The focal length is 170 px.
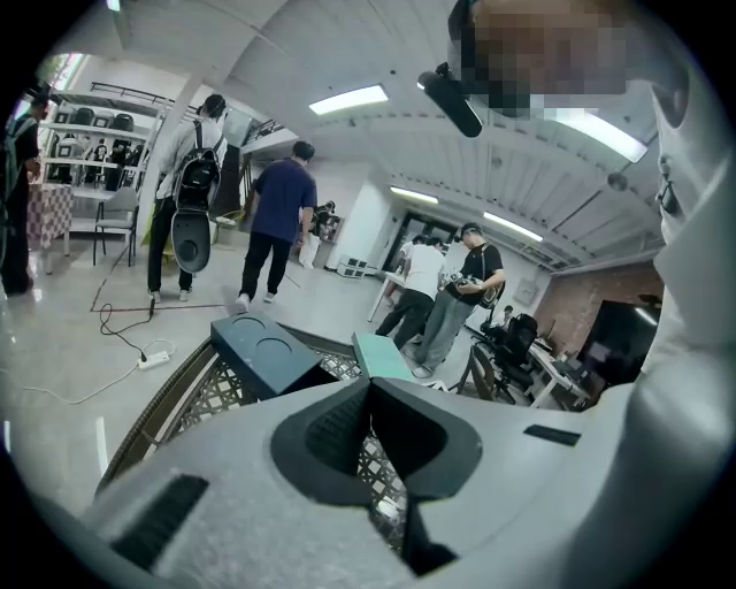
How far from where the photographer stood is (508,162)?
1.725 metres

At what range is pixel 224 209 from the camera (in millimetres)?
5065

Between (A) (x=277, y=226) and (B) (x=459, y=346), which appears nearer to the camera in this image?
(A) (x=277, y=226)

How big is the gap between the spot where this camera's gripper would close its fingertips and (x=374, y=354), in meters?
0.486

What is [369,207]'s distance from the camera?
4340 millimetres

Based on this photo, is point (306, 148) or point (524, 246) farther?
point (524, 246)

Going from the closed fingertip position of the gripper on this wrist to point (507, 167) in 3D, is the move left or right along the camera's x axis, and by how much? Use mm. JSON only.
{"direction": "right", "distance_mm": 2038}

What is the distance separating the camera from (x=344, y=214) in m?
4.059

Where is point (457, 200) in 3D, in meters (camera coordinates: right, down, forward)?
(1.980, -2.108, 3.428)

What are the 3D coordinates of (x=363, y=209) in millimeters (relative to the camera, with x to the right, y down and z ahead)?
(-146, -2155, 4213)

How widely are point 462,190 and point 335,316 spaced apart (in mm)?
3701

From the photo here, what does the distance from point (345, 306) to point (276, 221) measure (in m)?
1.704

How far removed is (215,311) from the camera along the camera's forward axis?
1.296 meters

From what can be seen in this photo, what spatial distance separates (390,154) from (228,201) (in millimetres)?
6279

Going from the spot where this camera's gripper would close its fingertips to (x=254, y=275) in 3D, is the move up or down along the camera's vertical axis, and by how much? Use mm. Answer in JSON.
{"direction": "up", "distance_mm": 222}

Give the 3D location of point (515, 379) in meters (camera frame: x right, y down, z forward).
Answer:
(2.561, 1.502, 2.336)

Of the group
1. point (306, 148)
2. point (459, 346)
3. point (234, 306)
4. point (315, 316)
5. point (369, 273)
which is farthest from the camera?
point (369, 273)

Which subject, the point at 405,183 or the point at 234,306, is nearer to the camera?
the point at 234,306

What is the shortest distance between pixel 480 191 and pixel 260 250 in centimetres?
392.4

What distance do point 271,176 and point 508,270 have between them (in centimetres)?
577.2

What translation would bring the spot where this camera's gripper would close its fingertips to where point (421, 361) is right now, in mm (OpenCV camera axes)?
(664, 834, 2012)

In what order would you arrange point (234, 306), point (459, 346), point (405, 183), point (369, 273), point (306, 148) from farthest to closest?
point (369, 273), point (405, 183), point (459, 346), point (234, 306), point (306, 148)

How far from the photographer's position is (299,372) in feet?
1.122

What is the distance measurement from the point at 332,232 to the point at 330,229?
181 millimetres

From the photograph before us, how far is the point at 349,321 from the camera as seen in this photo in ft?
7.663

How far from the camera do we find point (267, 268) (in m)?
2.780

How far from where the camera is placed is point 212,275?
5.759 feet
